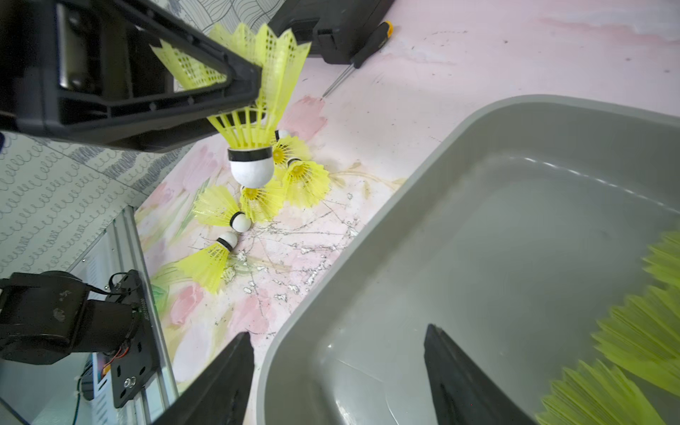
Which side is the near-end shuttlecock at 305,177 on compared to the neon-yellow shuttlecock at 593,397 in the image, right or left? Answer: left
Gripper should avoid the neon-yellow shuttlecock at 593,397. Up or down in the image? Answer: up
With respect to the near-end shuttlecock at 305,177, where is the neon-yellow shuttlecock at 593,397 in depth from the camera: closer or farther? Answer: closer
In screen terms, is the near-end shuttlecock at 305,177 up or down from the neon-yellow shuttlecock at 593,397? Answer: up
